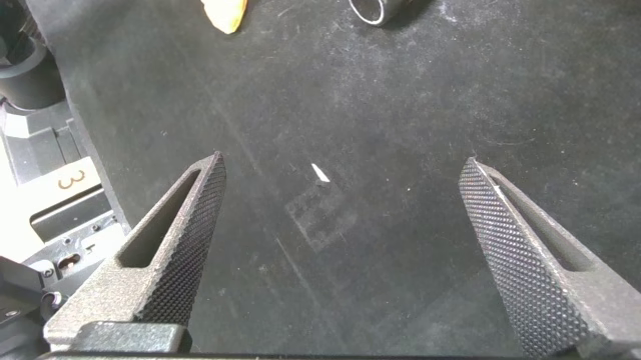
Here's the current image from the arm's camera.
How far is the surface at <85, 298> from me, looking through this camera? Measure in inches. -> 2.7
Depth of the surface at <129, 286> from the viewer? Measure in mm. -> 72
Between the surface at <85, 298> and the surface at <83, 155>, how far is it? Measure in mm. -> 466
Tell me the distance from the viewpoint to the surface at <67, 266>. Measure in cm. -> 39.4
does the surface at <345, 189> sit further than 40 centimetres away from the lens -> no
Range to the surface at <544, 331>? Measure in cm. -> 8.2
